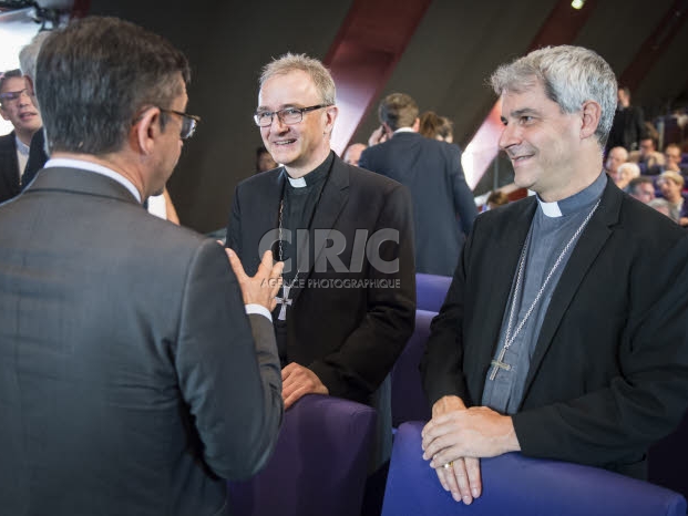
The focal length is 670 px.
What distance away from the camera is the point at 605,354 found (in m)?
1.57

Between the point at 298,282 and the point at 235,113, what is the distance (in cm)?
662

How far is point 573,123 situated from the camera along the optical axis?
1708 mm

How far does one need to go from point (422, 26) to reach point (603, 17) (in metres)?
6.86

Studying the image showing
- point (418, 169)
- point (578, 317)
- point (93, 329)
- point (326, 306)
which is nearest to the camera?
point (93, 329)

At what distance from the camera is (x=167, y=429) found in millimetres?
1123

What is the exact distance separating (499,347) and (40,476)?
112 cm

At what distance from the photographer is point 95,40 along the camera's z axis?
43.9 inches

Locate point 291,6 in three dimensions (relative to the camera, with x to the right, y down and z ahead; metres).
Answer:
(-0.63, -3.03, 8.09)

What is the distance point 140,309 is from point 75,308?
0.11m

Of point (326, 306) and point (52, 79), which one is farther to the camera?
point (326, 306)

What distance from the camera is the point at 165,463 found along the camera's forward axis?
1.15 meters

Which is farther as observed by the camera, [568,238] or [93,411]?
[568,238]

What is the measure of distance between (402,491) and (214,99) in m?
7.28

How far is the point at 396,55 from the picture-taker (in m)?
9.90

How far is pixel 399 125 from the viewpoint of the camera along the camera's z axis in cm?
450

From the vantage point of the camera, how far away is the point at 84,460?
111cm

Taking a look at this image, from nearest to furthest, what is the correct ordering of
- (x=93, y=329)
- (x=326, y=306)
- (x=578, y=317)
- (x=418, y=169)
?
(x=93, y=329)
(x=578, y=317)
(x=326, y=306)
(x=418, y=169)

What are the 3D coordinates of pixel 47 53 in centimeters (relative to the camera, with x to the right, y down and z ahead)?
(-50, -34, 112)

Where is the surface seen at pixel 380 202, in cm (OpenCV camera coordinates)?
(13, -20, 238)

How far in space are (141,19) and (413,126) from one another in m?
3.78

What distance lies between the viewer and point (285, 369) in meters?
2.01
